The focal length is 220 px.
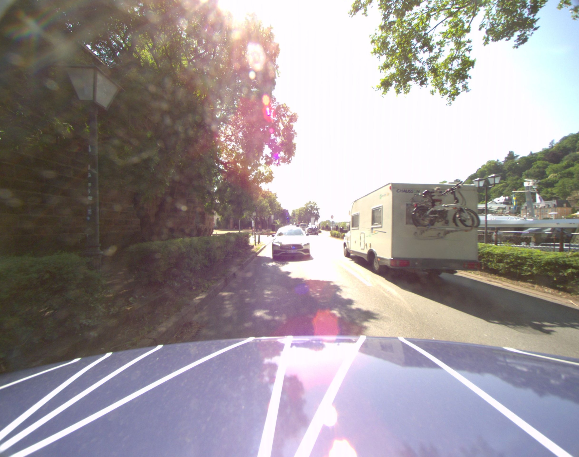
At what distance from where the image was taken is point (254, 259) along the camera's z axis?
10350 mm

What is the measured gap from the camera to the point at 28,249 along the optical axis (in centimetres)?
758

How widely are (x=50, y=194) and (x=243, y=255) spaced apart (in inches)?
304

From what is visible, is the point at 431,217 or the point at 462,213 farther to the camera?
the point at 431,217

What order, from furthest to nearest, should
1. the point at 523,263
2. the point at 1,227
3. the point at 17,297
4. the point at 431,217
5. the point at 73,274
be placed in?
1. the point at 1,227
2. the point at 523,263
3. the point at 431,217
4. the point at 73,274
5. the point at 17,297

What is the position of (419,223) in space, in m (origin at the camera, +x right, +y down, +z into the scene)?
(2.79, -0.11, 4.64)

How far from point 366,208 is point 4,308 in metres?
7.45

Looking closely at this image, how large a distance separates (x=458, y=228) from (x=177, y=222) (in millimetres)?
16222

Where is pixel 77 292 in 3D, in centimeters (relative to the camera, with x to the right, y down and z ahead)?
(-241, 73, 247)

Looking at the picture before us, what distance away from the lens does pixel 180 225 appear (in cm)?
1583

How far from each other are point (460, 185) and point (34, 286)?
6.89 metres

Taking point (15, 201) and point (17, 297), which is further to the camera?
point (15, 201)

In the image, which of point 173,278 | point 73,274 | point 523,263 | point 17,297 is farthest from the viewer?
point 523,263

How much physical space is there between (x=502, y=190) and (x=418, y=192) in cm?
188

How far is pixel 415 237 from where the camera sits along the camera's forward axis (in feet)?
15.2

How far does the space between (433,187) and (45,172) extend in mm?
12690

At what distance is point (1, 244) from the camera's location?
6878 millimetres

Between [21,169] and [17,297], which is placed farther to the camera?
[21,169]

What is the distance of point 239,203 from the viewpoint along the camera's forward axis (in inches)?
341

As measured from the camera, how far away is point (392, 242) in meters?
5.32

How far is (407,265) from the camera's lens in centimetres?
459

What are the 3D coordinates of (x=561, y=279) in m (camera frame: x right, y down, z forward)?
(5.96, 1.11, 4.73)

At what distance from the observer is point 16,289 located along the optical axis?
6.51ft
